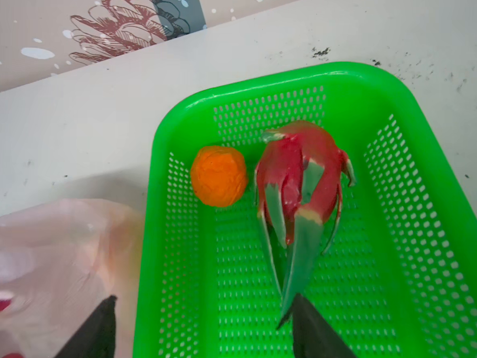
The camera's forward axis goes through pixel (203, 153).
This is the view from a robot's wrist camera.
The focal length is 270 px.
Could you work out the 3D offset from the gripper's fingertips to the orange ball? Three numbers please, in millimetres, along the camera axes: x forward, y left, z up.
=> (213, -16, 33)
